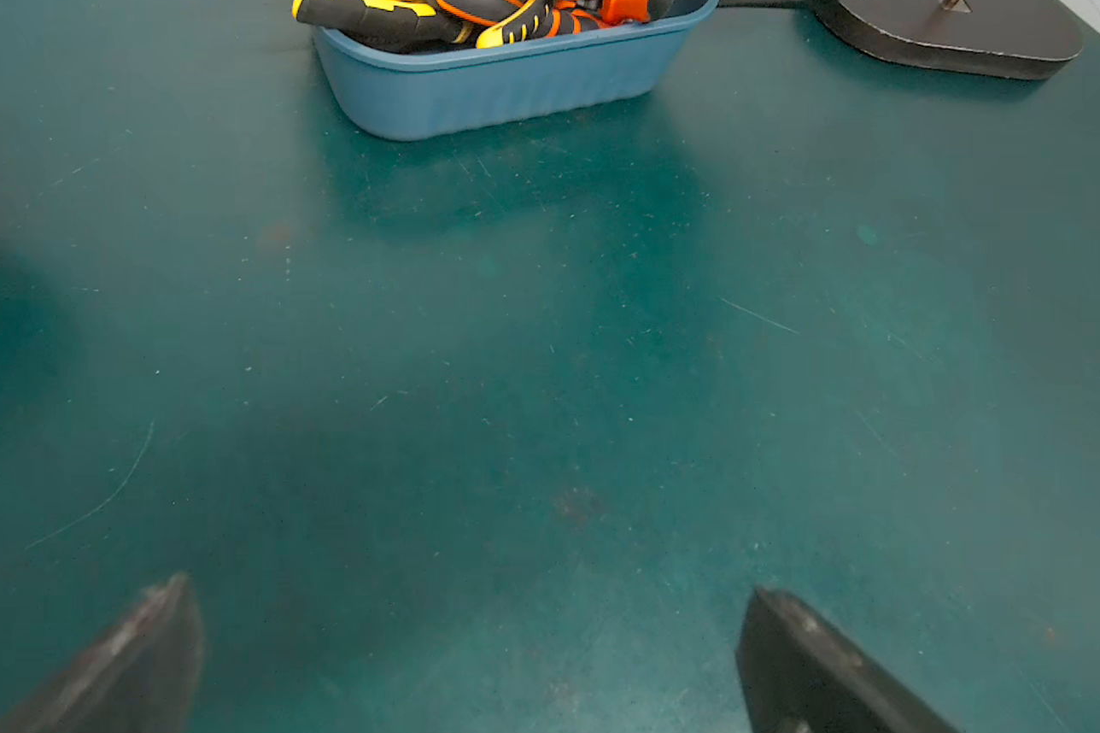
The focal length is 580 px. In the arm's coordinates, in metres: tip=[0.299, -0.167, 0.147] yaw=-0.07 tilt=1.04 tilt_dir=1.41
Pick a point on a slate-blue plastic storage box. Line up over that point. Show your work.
Slate-blue plastic storage box: pixel (503, 80)
Where the gripper would land: (420, 659)
Offset right in the image ≈ 0.032 m
Offset up in the image ≈ 0.251 m
Image right, in the arm's axes = (cos(yaw), sin(yaw)) = (cos(-0.07), sin(-0.07)) = (0.998, -0.070)
Image up, in the arm's axes = (-sin(yaw), cos(yaw)) = (0.070, 0.998)
Move = offset right · image right + offset up · image up = 0.032 · (0.998, -0.070) + 0.251 · (0.070, 0.998) = (0.050, 0.248) m
Target = tip + move = (0.299, -0.167) + (0.050, 0.248) = (0.349, 0.081) m
Distance to move = √(0.050² + 0.248²) = 0.253 m
Lined up to begin with (within 0.02 m)? 0.253 ≥ 0.02, so no
